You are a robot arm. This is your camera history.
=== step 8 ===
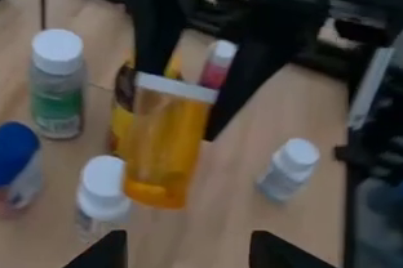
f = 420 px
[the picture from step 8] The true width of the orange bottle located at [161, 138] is 1.5 inches.
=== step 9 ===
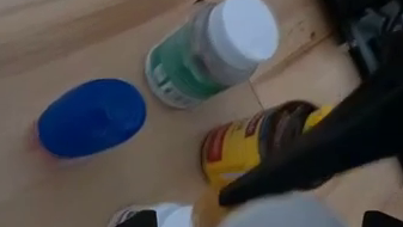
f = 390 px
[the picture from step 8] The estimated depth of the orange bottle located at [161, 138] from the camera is 8.7 inches.
